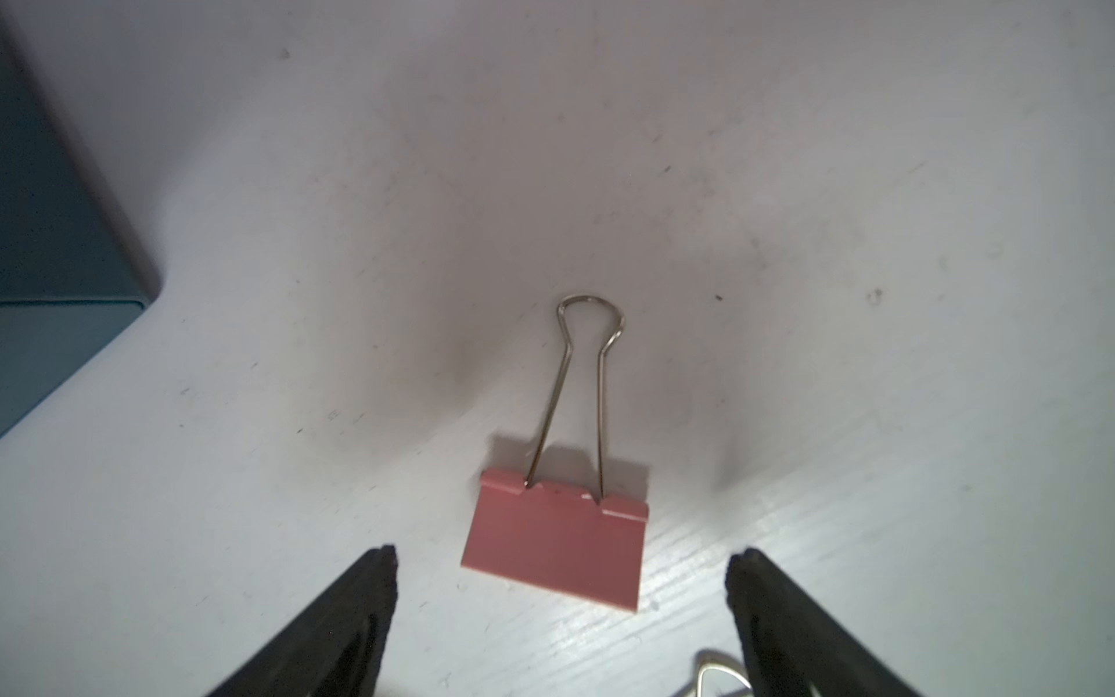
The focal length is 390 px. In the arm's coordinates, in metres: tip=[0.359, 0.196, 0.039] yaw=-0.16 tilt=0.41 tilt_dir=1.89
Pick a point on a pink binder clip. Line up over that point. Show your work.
Pink binder clip: at (551, 538)
Where the gripper would land: (576, 517)
Error right in the picture ≈ -0.007 m
Error up in the picture ≈ -0.006 m
Picture right, in the arm's axes = (cos(yaw), sin(yaw)) = (cos(-0.16), sin(-0.16)) = (0.987, -0.159)
Picture up, in the arm's axes = (-sin(yaw), cos(yaw)) = (0.159, 0.987)
Move = error right * picture right + error up * picture up = -0.007 * (0.987, -0.159) + (-0.006) * (0.159, 0.987) = (-0.008, -0.005) m
Target = tip + move = (0.359, 0.196) + (-0.008, -0.005) = (0.351, 0.191) m
Distance to move = sqrt((-0.008)^2 + (-0.005)^2) = 0.009 m
Lined up before the move (within 0.02 m)? 0.009 < 0.02, so yes
